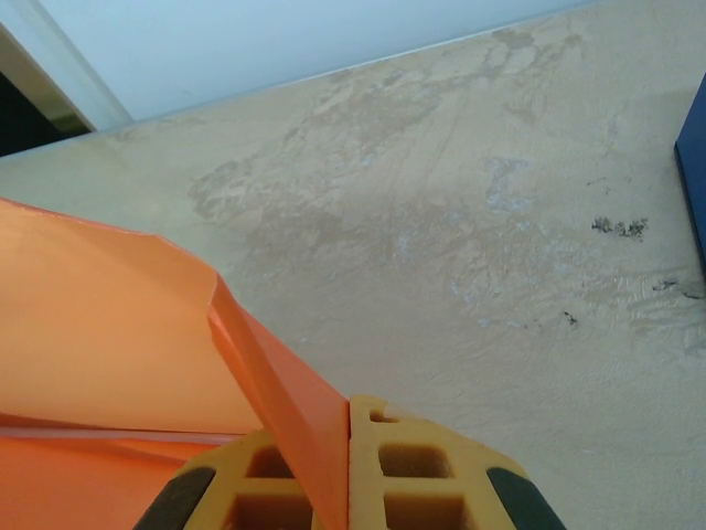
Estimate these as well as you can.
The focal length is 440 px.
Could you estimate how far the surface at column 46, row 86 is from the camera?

585 millimetres, roughly.

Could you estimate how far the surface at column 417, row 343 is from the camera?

265 millimetres, roughly.

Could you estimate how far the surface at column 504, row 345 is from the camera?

250 millimetres, roughly.

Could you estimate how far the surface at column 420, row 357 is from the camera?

259 millimetres, roughly.

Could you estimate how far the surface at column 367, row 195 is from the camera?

350 millimetres, roughly.

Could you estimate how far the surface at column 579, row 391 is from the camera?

225 millimetres, roughly.

